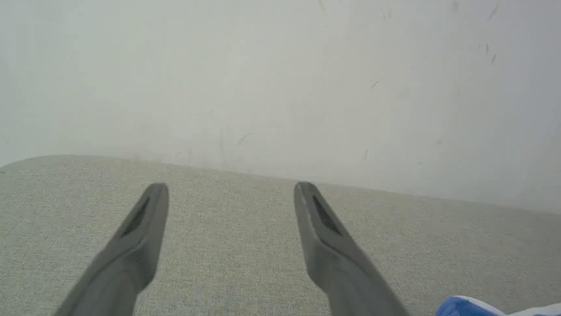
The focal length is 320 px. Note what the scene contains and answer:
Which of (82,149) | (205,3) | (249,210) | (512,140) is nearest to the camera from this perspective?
(249,210)

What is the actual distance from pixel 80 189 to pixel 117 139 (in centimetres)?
23.1

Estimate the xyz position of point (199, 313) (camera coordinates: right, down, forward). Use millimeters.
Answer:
(-58, 109, 224)

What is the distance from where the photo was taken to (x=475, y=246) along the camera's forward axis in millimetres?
365

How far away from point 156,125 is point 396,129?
1.369ft

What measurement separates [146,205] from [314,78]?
468mm

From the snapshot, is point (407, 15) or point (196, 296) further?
point (407, 15)

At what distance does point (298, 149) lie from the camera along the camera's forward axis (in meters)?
0.585

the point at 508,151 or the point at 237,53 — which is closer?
the point at 237,53

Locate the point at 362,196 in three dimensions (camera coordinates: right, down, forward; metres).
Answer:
(0.100, 0.048, 0.419)

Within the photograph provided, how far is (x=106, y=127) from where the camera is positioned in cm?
52.7

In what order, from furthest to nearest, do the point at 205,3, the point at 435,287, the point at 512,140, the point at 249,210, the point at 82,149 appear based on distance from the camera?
the point at 512,140
the point at 82,149
the point at 205,3
the point at 249,210
the point at 435,287

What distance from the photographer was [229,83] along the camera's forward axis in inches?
20.17

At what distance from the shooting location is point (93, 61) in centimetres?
46.9

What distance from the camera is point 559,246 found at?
0.399 meters

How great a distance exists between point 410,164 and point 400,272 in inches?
14.38

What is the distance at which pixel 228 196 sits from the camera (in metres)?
0.359

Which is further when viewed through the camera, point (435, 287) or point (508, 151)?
point (508, 151)

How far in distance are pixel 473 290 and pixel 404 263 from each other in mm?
57

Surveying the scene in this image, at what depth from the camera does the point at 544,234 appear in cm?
42.0

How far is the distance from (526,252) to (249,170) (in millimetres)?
399

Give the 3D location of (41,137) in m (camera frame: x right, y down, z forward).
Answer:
(-0.425, -0.035, 0.524)

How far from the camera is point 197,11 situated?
0.453 m
